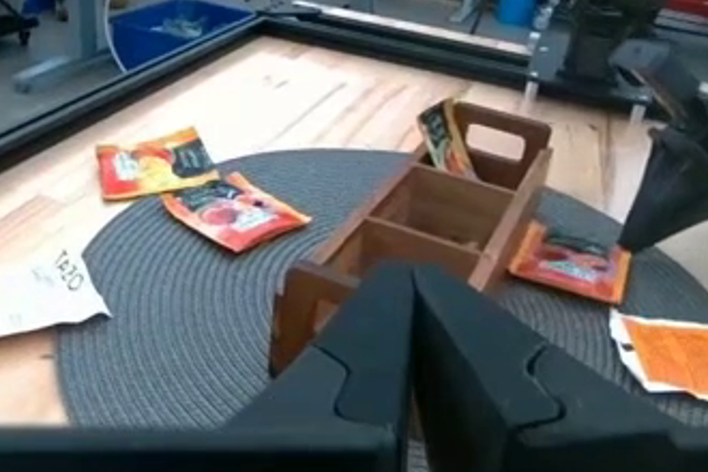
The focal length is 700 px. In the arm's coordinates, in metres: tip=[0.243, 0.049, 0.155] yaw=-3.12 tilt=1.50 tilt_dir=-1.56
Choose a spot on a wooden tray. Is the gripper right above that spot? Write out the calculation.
Wooden tray: at (445, 219)
Where the gripper would land: below the image
Gap right in the image ≈ 0.067 m
Gap up in the image ≈ 0.289 m
Image right, in the arm's axes = (cos(yaw), sin(yaw)) = (cos(-3.12), sin(-3.12)) = (-1.000, -0.022)
Image up, in the arm's axes = (-sin(yaw), cos(yaw)) = (0.022, -1.000)
Move = gap right × image right + gap up × image up = 0.067 × (-1.000, -0.022) + 0.289 × (0.022, -1.000) = (-0.061, -0.290) m
New position = tip + move = (0.243, 0.049) + (-0.061, -0.290) = (0.182, -0.241) m
Length of the move = √((-0.061)² + (-0.290)²) = 0.296 m
Lined up (within 0.02 m)? 0.296 ≥ 0.02, so no
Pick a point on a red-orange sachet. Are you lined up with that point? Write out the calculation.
Red-orange sachet: at (226, 209)
Where the gripper would land: below the image
Gap right in the image ≈ -0.069 m
Gap up in the image ≈ 0.297 m
Image right, in the arm's axes = (cos(yaw), sin(yaw)) = (cos(-3.12), sin(-3.12)) = (-1.000, -0.022)
Image up, in the arm's axes = (-sin(yaw), cos(yaw)) = (0.022, -1.000)
Move = gap right × image right + gap up × image up = -0.069 × (-1.000, -0.022) + 0.297 × (0.022, -1.000) = (0.076, -0.295) m
New position = tip + move = (0.243, 0.049) + (0.076, -0.295) = (0.319, -0.246) m
Length of the move = √(0.076² + (-0.295)²) = 0.305 m
Lined up (within 0.02 m)? 0.305 ≥ 0.02, so no
